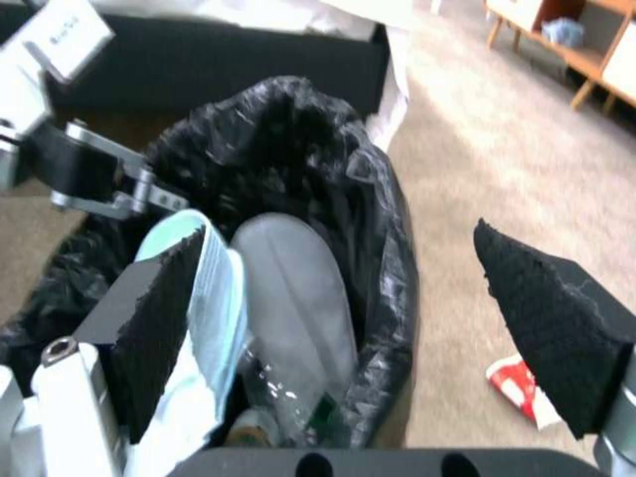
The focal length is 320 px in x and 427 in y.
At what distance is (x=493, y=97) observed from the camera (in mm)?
1599

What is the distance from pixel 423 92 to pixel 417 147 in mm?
444

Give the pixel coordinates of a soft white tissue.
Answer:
(212, 318)

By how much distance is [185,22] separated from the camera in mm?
689

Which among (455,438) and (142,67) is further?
(142,67)

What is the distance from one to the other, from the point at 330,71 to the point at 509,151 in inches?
34.03

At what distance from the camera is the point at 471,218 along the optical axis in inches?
37.96

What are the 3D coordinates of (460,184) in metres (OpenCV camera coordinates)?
(0.474, -0.139, 1.076)

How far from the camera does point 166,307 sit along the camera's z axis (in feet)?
0.31

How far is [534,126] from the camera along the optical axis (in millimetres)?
1438

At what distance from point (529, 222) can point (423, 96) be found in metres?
0.69

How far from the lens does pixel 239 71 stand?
75.5 centimetres

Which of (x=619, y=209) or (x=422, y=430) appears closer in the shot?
(x=422, y=430)

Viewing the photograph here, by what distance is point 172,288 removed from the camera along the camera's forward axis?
98mm

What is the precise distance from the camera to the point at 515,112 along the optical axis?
151.6cm

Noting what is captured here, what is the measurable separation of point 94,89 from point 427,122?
3.735 feet

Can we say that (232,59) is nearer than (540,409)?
No

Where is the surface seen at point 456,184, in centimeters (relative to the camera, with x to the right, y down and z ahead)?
(46.0, -13.8, 107.4)
